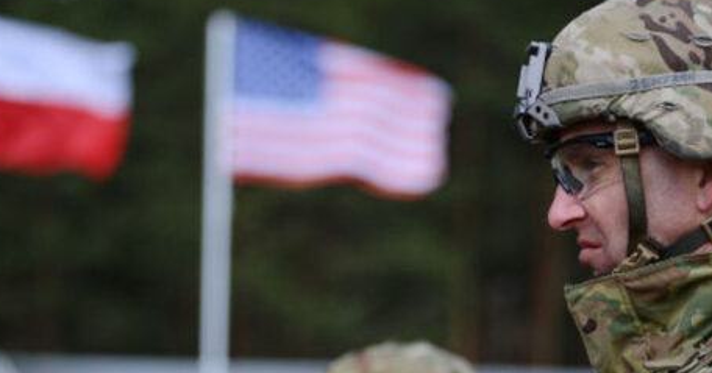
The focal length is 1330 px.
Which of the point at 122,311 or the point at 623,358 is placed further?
the point at 122,311

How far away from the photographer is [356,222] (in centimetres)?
2628

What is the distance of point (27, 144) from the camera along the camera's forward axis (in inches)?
451

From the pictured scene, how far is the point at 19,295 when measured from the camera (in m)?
25.8

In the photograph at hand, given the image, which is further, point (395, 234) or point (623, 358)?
point (395, 234)

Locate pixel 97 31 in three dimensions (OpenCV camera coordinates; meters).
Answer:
(-4.78, -2.86, 24.51)

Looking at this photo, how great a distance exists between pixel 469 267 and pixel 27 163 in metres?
15.5

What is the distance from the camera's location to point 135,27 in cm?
2584

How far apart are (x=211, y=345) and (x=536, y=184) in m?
7.03

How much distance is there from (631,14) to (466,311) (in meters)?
24.0

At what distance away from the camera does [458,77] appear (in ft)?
81.4

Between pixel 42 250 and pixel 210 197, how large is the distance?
579 inches

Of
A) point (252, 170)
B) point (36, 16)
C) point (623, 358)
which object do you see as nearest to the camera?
point (623, 358)

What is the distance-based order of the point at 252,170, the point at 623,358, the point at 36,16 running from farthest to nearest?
1. the point at 36,16
2. the point at 252,170
3. the point at 623,358

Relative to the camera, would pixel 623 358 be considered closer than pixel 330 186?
Yes

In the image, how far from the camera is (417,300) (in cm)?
2636

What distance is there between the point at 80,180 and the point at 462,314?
785cm

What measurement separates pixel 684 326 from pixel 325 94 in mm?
10159

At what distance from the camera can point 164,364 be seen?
23.6 metres

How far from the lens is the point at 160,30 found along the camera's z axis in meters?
26.1

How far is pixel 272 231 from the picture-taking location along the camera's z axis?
26.0m

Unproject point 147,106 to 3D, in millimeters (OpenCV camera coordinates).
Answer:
(-4083, -1562, 25986)

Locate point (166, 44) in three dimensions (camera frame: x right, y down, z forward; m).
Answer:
(-3.70, -2.77, 25.92)
